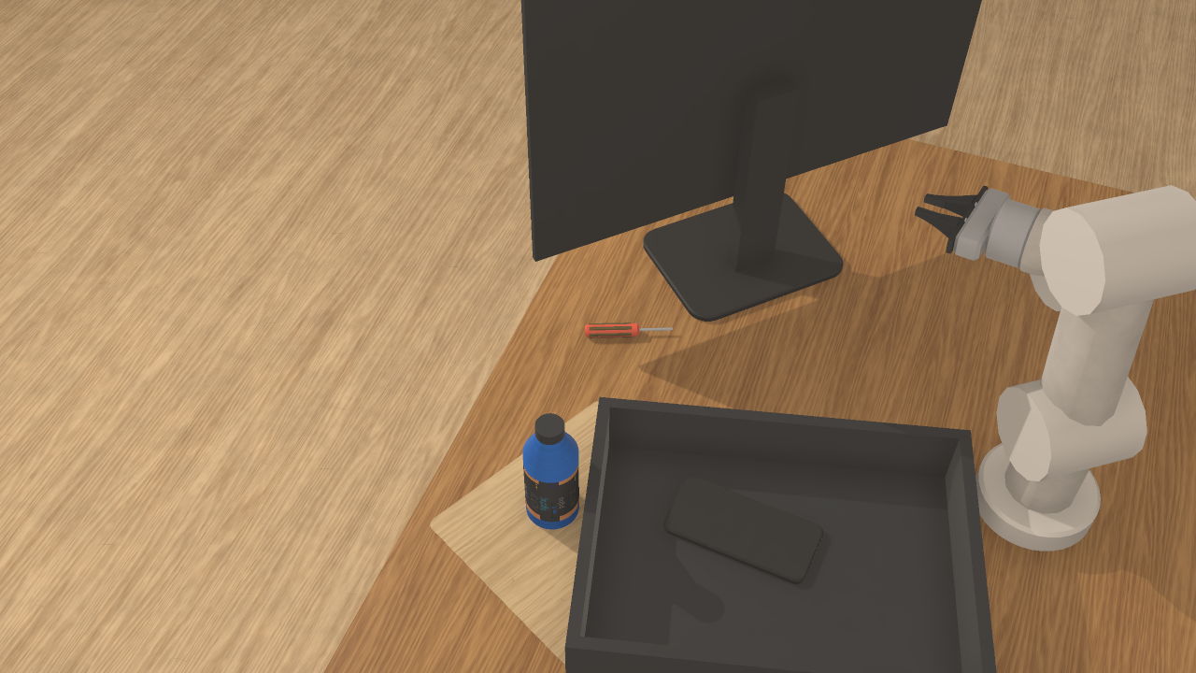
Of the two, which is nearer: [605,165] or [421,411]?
[605,165]

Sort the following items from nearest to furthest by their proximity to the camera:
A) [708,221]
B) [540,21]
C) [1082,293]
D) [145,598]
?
[1082,293]
[540,21]
[708,221]
[145,598]

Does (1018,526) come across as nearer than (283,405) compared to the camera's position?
Yes

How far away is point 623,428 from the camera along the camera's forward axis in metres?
1.39

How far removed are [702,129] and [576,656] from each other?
1.962ft

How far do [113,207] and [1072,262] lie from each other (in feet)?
7.49

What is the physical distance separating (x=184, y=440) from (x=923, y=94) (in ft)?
5.05

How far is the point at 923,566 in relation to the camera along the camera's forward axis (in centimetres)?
132.1

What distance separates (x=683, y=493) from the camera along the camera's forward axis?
1370mm

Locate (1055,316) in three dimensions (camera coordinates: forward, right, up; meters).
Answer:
(1.560, 0.566, 0.025)

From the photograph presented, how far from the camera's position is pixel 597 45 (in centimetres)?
126.5

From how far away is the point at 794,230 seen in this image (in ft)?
5.39

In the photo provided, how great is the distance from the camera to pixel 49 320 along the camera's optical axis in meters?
2.60

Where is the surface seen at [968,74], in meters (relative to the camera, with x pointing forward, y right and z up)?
(3.159, 0.929, 0.657)

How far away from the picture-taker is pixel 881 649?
49.57 inches

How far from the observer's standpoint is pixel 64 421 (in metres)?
2.43

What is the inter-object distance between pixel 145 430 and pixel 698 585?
1475 mm
